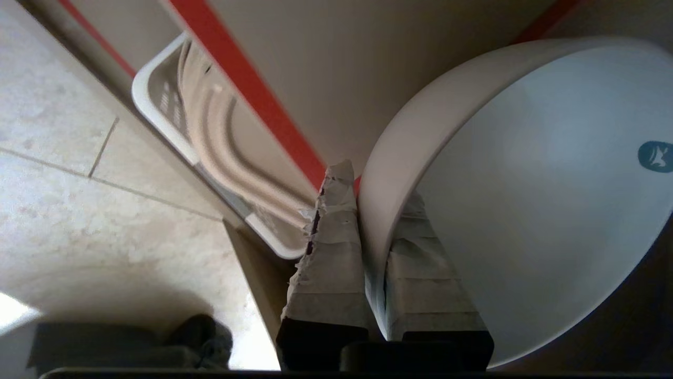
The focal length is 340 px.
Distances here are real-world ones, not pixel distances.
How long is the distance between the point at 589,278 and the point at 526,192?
0.054 metres

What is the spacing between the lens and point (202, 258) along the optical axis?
65.5 cm

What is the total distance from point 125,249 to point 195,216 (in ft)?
0.408

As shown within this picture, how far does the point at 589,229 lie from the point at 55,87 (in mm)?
608

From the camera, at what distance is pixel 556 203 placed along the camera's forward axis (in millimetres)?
185

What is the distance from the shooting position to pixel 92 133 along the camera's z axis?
49.8 cm

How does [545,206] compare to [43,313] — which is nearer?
[545,206]

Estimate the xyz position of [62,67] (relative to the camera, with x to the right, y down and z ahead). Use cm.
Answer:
(-36.8, -17.0, 45.4)

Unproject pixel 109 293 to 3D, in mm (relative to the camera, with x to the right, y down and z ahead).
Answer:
(-401, 176, 598)

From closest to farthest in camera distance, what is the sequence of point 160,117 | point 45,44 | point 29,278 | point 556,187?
point 556,187 → point 160,117 → point 45,44 → point 29,278

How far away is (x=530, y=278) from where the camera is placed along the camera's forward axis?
0.191m

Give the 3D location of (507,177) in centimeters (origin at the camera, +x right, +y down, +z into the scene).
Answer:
(9.2, -0.9, 18.5)

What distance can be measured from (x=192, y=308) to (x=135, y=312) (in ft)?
0.331

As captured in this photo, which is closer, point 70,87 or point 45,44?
point 45,44

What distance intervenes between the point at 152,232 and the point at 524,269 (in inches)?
23.10

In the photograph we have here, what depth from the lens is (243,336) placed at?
77.1cm

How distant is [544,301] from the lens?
0.610 feet

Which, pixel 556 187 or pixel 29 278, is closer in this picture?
pixel 556 187

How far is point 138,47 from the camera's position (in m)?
0.392

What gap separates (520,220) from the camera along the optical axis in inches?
7.56

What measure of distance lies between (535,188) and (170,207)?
567mm

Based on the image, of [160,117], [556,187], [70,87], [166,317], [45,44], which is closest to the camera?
[556,187]

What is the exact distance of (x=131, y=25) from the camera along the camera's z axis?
0.376 m
